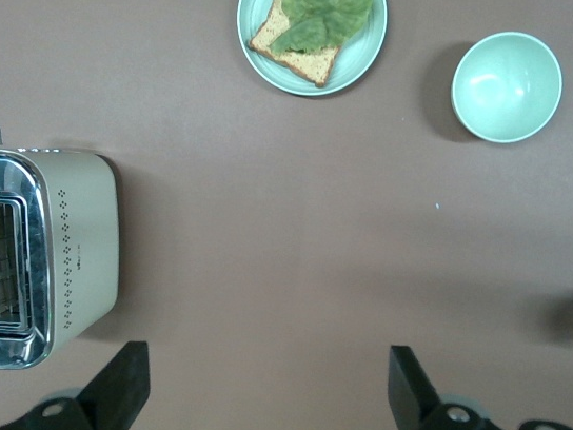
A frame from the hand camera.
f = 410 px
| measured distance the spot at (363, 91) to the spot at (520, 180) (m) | 0.257 |
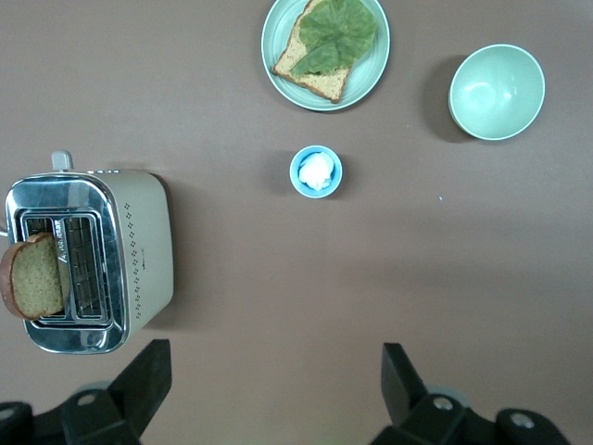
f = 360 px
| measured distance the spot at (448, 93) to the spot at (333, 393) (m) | 0.567 |
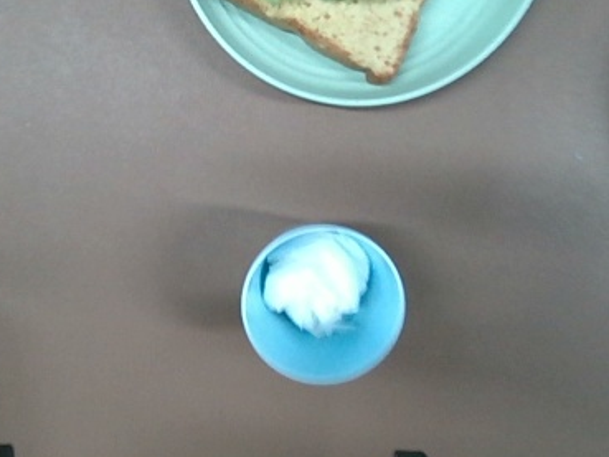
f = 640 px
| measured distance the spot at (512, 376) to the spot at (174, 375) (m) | 0.209 |
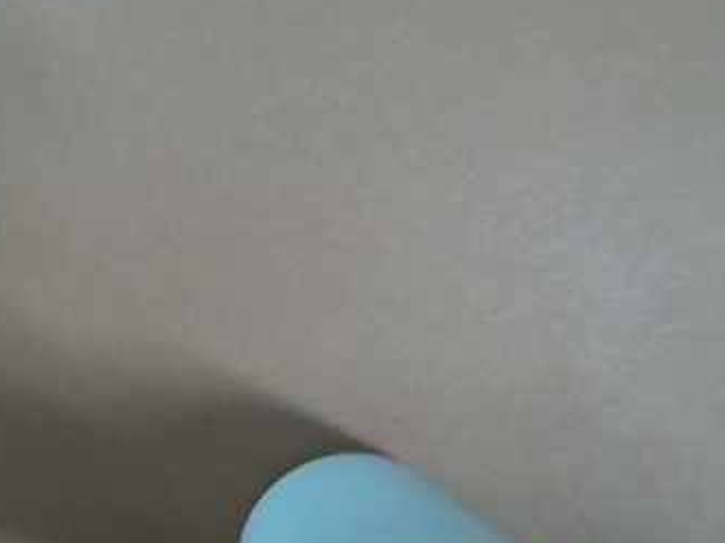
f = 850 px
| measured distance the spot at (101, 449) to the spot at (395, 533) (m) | 0.083 |
